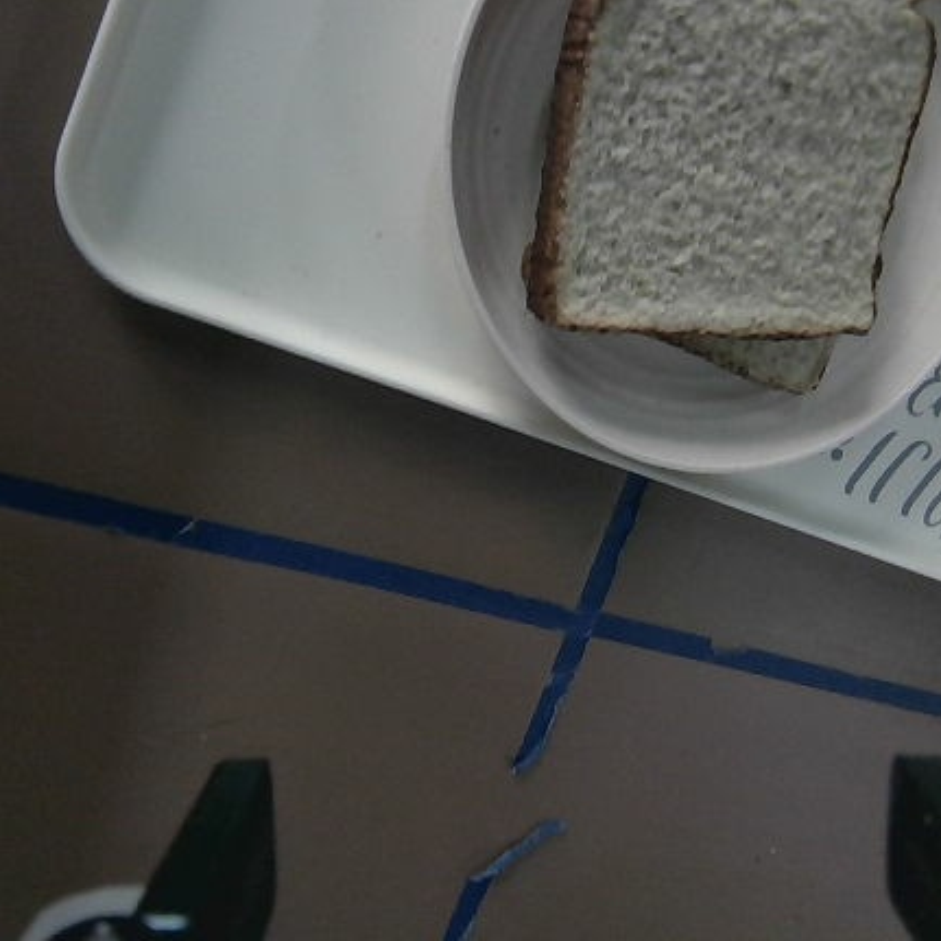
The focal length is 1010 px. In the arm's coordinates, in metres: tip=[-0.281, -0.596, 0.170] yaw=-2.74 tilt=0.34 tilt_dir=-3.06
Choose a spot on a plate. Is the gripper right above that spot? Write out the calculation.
Plate: at (653, 405)
Going straight down, the gripper lands at: (363, 495)
Gap right in the image ≈ 0.098 m
Gap up in the image ≈ 0.021 m
Image right, in the arm's axes = (cos(yaw), sin(yaw)) = (cos(-2.74), sin(-2.74)) = (-0.920, -0.391)
Image up, in the arm's axes = (-sin(yaw), cos(yaw)) = (0.391, -0.920)
Move = gap right × image right + gap up × image up = 0.098 × (-0.920, -0.391) + 0.021 × (0.391, -0.920) = (-0.082, -0.058) m
New position = tip + move = (-0.281, -0.596) + (-0.082, -0.058) = (-0.363, -0.654) m
Length of the move = √((-0.082)² + (-0.058)²) = 0.100 m
Lined up (within 0.02 m)? 0.100 ≥ 0.02, so no
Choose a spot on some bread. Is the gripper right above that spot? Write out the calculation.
Bread: at (745, 55)
Going straight down, the gripper lands at: (363, 495)
Gap right in the image ≈ 0.101 m
Gap up in the image ≈ 0.127 m
Image right, in the arm's axes = (cos(yaw), sin(yaw)) = (cos(-2.74), sin(-2.74)) = (-0.920, -0.391)
Image up, in the arm's axes = (-sin(yaw), cos(yaw)) = (0.391, -0.920)
Move = gap right × image right + gap up × image up = 0.101 × (-0.920, -0.391) + 0.127 × (0.391, -0.920) = (-0.043, -0.156) m
New position = tip + move = (-0.281, -0.596) + (-0.043, -0.156) = (-0.324, -0.752) m
Length of the move = √((-0.043)² + (-0.156)²) = 0.162 m
Lined up (within 0.02 m)? 0.162 ≥ 0.02, so no
